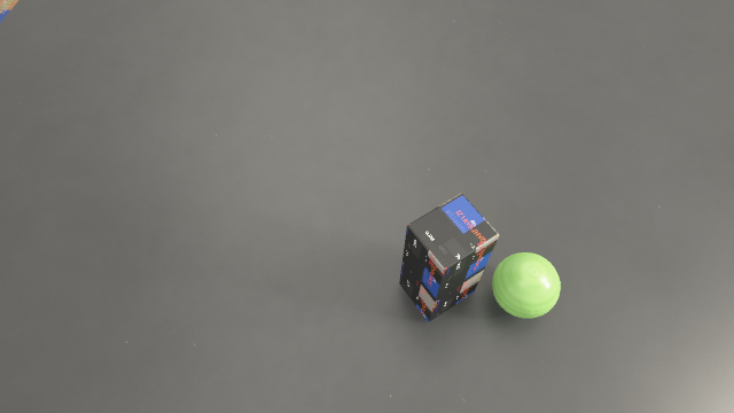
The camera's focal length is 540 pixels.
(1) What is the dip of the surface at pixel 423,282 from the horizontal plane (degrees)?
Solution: 90 degrees
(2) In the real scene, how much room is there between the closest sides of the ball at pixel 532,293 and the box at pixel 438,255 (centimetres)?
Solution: 0.8 cm
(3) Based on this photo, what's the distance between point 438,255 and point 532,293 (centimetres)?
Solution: 7.3 cm
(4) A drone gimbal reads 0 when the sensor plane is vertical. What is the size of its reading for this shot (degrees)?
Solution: 59 degrees
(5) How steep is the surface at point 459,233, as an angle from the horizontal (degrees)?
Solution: 0 degrees
